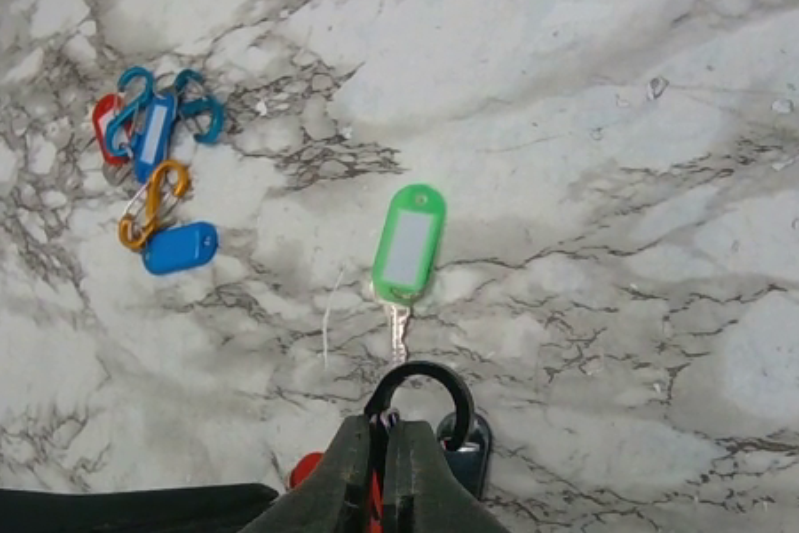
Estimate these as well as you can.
Check whether the green key tag at x=418, y=212 measures more than 1.2 cm from side to side. Return JSON.
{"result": true}

For this photo, is the green key tag at x=418, y=212 or the orange clip at x=137, y=233 closer to the camera? Return JSON.
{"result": "green key tag"}

What's the end-to-end length of the green key tag at x=418, y=212 (cm)? Return JSON.
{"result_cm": 4.9}

